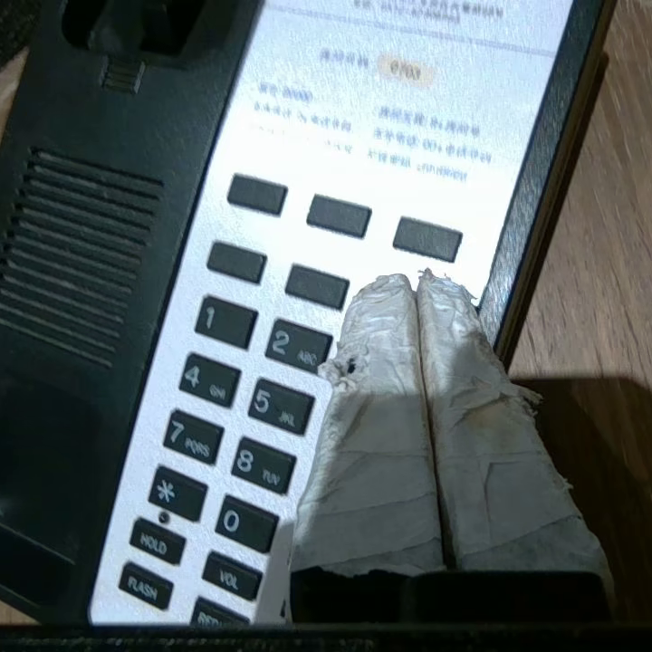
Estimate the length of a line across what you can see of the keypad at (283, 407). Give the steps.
Physical span: about 1.4 cm
Opposite edges: (251, 395), (308, 417)
Span in pixels = sqrt((308 - 251)^2 + (417 - 395)^2) = 61 px
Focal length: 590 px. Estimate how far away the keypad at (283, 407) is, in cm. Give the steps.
Depth = focal length * physical span / span in pixels = 590 * 1.4 / 61 = 13.5 cm
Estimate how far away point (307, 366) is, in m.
0.132
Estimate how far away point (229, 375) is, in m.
0.137
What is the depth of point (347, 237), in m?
0.132
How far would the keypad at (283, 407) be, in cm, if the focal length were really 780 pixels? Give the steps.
Depth = focal length * physical span / span in pixels = 780 * 1.4 / 61 = 17.9 cm
